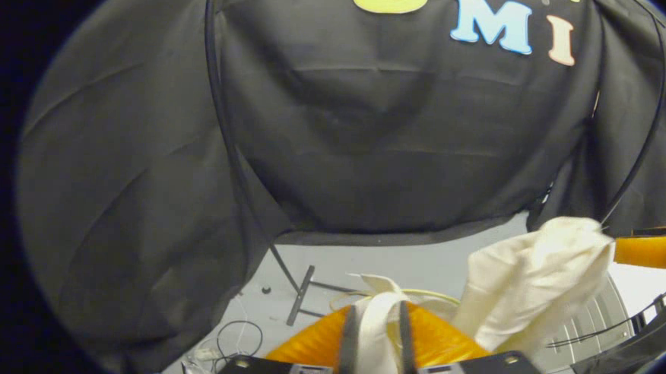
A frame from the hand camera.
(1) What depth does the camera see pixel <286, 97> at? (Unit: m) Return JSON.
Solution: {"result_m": 0.78}
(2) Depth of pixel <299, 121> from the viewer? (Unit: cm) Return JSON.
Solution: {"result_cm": 83}
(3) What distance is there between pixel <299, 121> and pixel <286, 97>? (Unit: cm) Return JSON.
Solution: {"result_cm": 11}
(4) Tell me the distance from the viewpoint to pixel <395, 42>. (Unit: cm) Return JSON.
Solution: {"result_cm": 62}
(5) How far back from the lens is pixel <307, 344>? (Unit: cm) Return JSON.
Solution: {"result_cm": 9}
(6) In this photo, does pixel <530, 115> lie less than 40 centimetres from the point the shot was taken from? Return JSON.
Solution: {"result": false}
